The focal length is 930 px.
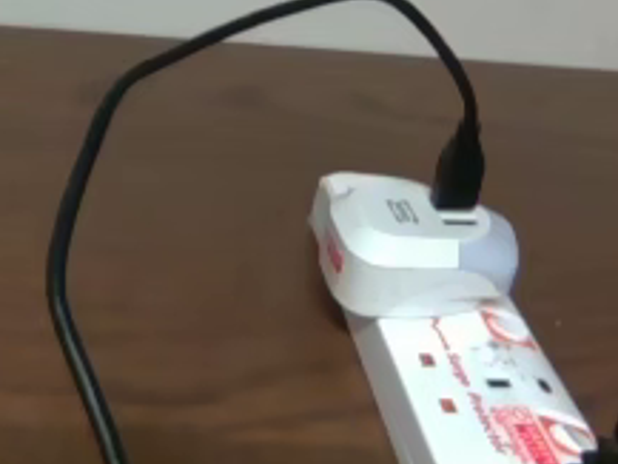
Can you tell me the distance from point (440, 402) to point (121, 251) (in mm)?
153

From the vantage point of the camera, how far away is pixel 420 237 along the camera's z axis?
0.355 m

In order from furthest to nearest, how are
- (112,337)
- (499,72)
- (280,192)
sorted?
(499,72), (280,192), (112,337)

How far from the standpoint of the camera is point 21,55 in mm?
549

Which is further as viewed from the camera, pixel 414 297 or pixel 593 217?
pixel 593 217

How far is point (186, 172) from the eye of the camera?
18.56 inches

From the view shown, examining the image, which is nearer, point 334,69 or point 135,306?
point 135,306

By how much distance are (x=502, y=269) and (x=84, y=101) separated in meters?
0.261

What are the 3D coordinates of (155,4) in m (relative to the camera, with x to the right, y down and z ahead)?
(-0.102, -0.151, 0.599)

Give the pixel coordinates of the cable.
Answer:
(98,402)

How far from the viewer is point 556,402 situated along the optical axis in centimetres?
34.9

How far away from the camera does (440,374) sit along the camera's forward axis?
34.5 centimetres

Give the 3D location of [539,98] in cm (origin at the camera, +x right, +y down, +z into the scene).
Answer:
(14.2, -8.6, 62.3)

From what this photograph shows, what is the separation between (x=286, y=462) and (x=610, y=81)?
1.423 feet

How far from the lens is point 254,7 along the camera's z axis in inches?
24.16

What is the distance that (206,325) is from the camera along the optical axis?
1.236 feet

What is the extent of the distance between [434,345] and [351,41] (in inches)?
13.11

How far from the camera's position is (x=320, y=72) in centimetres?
60.0
